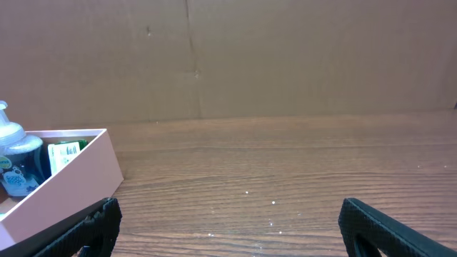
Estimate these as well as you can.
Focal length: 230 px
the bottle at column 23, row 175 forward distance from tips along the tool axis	0.215 meters
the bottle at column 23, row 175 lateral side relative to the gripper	left
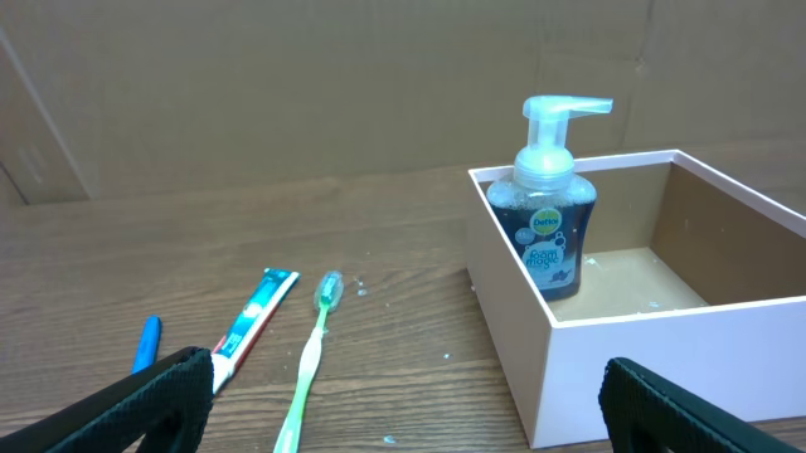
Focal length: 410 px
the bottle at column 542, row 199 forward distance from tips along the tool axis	0.209 meters
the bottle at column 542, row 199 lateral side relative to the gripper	right
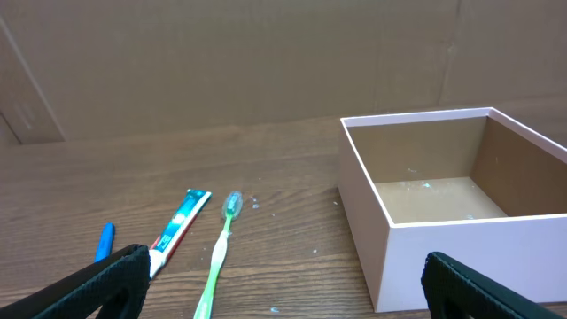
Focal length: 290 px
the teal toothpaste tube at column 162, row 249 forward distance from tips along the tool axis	0.156 meters
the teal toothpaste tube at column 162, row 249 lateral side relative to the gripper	left
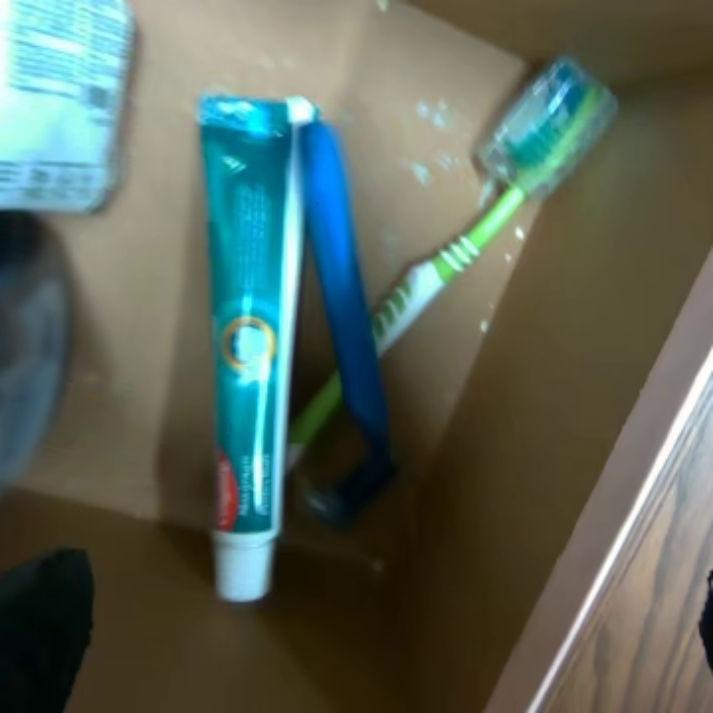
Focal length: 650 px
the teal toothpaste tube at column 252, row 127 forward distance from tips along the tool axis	0.122 meters
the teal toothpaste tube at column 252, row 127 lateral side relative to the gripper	left
